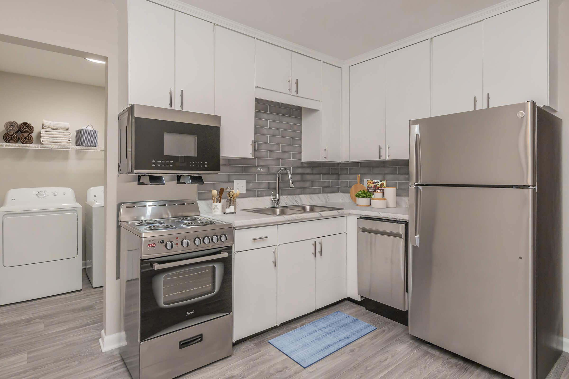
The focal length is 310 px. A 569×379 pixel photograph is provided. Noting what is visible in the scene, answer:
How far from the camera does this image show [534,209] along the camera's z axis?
68.0 inches

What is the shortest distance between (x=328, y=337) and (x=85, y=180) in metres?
3.76

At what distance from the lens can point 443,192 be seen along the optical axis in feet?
6.72

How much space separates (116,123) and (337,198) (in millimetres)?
2478

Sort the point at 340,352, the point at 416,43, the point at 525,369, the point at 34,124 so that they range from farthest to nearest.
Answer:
the point at 34,124 → the point at 416,43 → the point at 340,352 → the point at 525,369

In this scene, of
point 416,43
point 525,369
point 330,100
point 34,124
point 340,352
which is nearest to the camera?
point 525,369

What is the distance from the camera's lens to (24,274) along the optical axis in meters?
3.20

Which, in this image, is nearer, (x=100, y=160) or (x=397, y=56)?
(x=397, y=56)

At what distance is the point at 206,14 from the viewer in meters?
2.38

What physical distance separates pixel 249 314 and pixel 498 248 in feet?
5.45

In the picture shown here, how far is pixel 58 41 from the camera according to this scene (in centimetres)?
206

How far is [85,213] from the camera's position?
165 inches

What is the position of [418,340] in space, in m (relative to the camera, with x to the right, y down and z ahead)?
(0.99, 1.12, 2.33)

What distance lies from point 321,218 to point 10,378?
2313 mm

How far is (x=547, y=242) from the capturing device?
1.91m

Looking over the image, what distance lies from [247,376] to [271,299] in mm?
585

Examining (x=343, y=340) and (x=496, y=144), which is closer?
(x=496, y=144)

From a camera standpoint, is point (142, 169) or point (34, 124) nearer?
point (142, 169)

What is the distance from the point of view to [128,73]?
2.06 meters

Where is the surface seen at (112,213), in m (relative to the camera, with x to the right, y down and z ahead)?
(-1.22, 0.17, 2.23)

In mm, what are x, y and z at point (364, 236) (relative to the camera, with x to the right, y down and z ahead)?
(710, 419, 2787)

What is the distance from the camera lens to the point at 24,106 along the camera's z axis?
3.83 meters

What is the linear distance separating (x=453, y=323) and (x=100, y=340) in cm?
245
